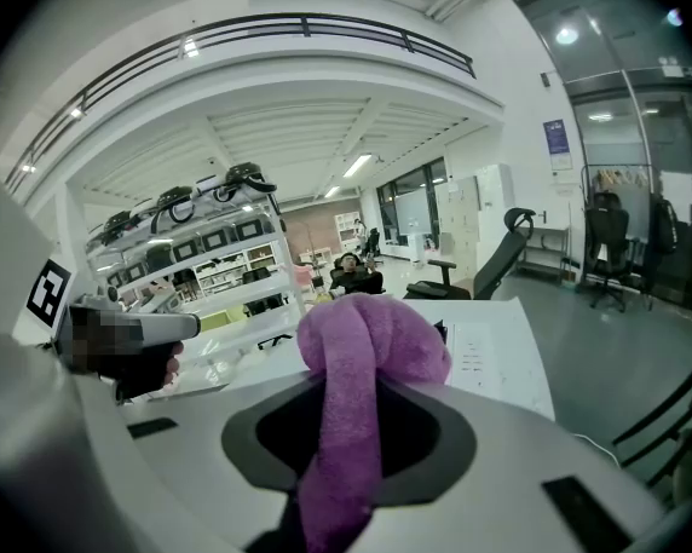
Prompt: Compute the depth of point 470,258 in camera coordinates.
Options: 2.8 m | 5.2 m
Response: 2.8 m

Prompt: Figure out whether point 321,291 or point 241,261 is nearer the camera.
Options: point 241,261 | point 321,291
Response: point 321,291

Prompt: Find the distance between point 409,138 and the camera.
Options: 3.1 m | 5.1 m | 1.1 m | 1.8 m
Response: 3.1 m

